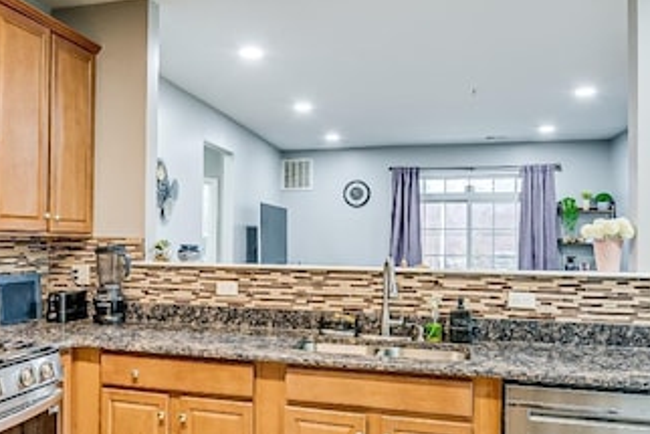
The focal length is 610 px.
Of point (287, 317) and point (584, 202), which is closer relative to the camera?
point (287, 317)

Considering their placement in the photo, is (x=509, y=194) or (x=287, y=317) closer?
(x=287, y=317)

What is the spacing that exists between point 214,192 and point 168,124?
1794mm

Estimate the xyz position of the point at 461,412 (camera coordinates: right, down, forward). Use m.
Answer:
(0.48, 0.71, 2.24)

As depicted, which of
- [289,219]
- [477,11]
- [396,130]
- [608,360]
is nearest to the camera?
[608,360]

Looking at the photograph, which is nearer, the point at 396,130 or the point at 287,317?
the point at 287,317

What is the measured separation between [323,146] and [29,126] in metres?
5.81

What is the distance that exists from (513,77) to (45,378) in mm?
4143

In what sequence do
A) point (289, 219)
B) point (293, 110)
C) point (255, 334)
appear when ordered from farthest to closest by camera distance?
point (289, 219) → point (293, 110) → point (255, 334)

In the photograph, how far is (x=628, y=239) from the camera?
270cm

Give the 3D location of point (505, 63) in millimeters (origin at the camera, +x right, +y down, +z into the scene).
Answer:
(1295, -1113, 4648)

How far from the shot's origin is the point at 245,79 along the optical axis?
4.93 metres

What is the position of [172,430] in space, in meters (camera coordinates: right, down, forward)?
(-0.64, 0.89, 2.47)

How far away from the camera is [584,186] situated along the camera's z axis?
7.95 m

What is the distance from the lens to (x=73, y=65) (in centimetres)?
309

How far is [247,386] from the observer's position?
2407 mm

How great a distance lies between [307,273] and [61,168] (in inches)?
52.7

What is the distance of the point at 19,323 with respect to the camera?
115 inches

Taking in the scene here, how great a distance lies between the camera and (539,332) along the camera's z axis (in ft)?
8.93

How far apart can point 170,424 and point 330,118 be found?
4.53 m

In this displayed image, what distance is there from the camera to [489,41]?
412cm

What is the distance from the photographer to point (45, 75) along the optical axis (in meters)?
2.87

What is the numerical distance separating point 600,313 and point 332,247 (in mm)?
6019
